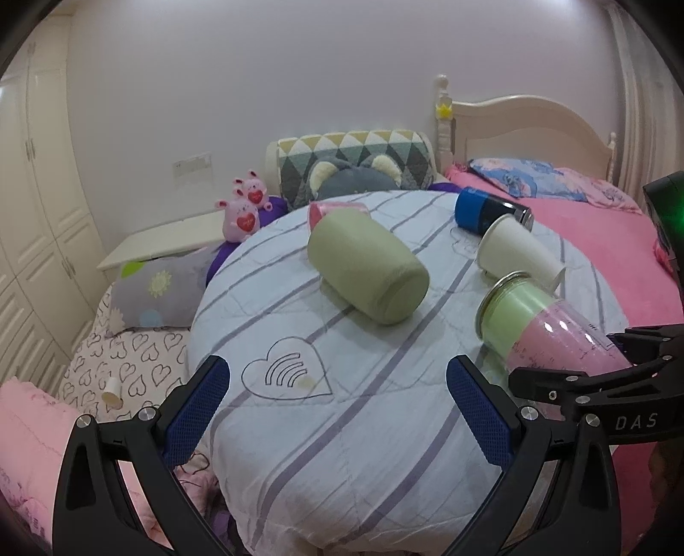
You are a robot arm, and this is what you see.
Of the two, the point at 515,360 and the point at 316,346, the one nearest the camera is the point at 515,360.
Of the point at 125,233 and the point at 169,350, the lower depth value goes to the point at 169,350.
From the viewpoint of this photo, the point at 318,487 is 12 cm away.
The point at 152,195 and the point at 169,350 sit about 98 cm from each other.
For the point at 349,307 versus the point at 152,195, closer to the camera is the point at 349,307.
From the point at 318,487 to the point at 125,233 it is 187 cm.
